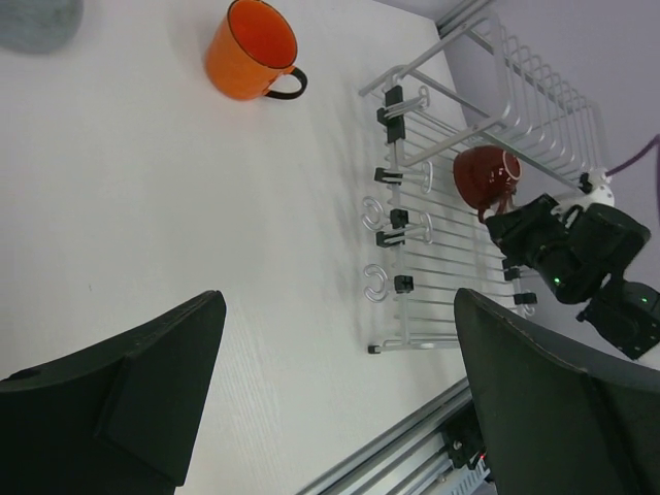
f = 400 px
1. Suppose a bug flipped the camera feed horizontally. Would the grey cup seen at column 35, row 26 then show up to the right or left of the squat orange-red cup seen at column 245, row 64?
(a) right (b) left
a
2. Which way, left or right in the camera's view, would the grey cup seen at column 35, row 26 move if kicked on the side turned toward the squat orange-red cup seen at column 245, row 64?
(a) right (b) left
b
